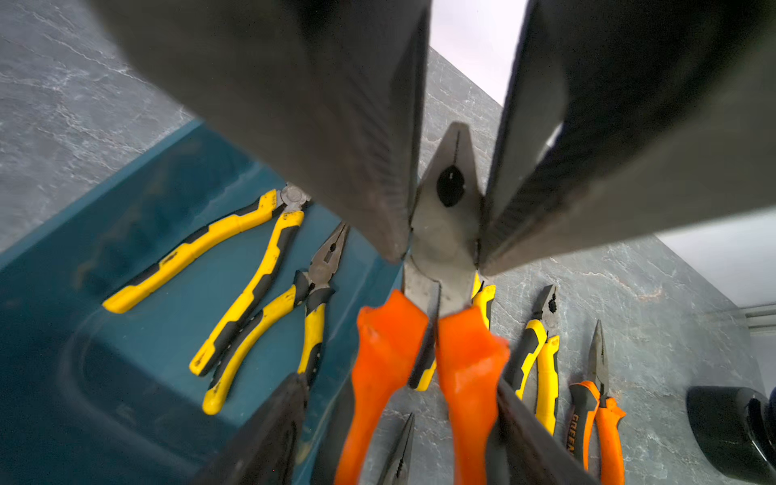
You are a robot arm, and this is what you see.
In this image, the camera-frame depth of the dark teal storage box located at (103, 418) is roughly 5.9 inches.
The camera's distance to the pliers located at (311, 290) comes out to 8.6 inches.
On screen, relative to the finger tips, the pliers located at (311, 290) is higher.
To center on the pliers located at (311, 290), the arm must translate left.
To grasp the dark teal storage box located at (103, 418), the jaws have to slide left.
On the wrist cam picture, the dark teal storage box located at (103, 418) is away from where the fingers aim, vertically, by 2.5 inches down.
